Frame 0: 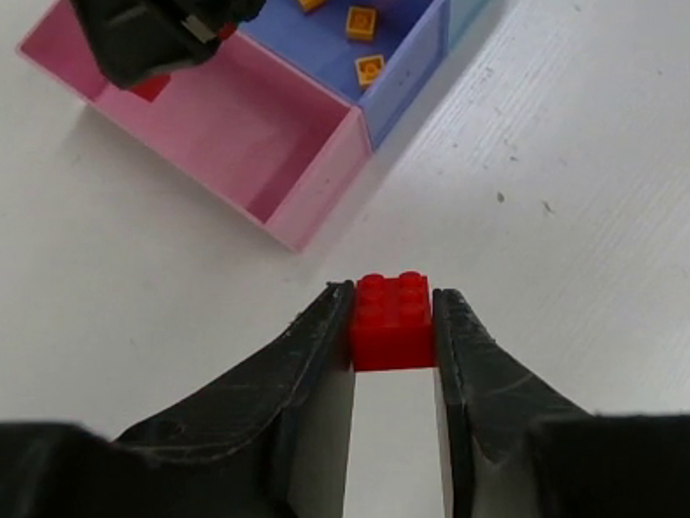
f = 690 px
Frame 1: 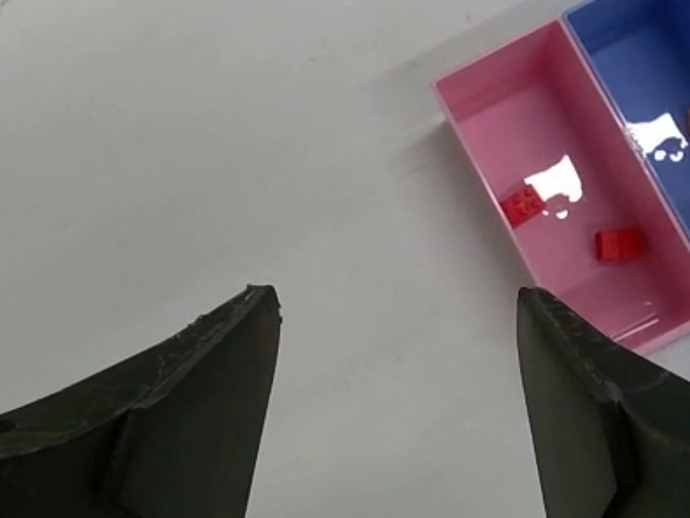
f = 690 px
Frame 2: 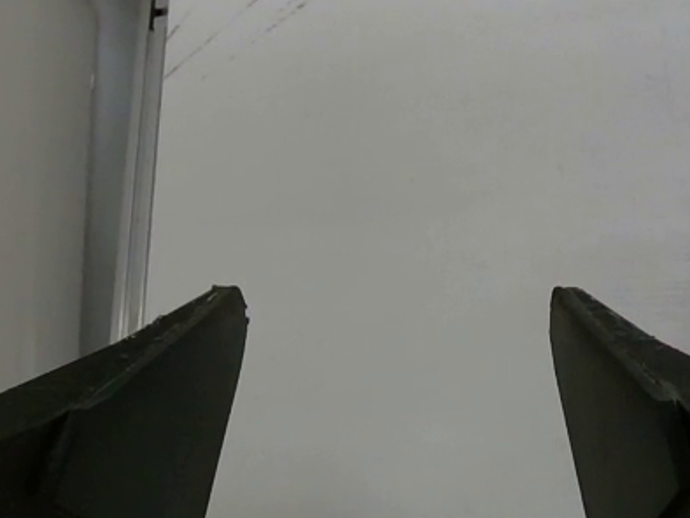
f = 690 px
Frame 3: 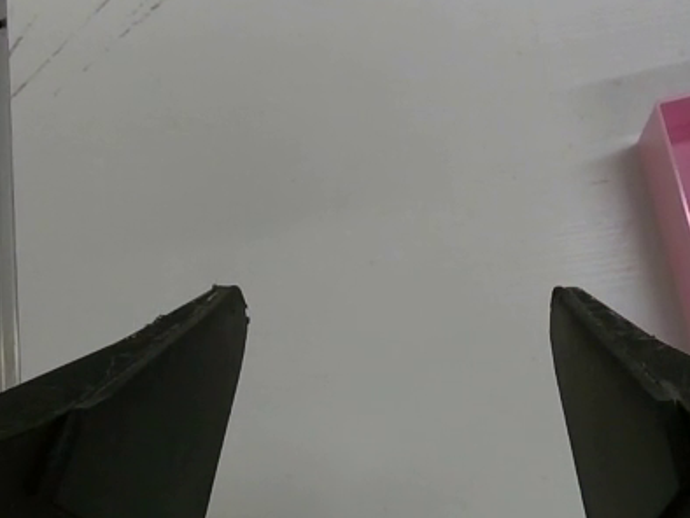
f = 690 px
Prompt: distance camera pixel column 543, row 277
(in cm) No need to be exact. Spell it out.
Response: forty-one centimetres

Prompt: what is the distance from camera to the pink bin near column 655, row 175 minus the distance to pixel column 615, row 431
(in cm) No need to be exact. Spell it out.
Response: twenty-eight centimetres

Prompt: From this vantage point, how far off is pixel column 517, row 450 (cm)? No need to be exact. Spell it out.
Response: forty centimetres

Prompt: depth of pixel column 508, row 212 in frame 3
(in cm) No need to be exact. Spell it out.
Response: forty-two centimetres

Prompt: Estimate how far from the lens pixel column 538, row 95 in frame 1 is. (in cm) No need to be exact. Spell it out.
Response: forty centimetres

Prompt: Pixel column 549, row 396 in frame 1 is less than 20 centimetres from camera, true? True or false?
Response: true

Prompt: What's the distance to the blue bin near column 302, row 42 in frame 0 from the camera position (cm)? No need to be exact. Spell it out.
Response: forty-one centimetres

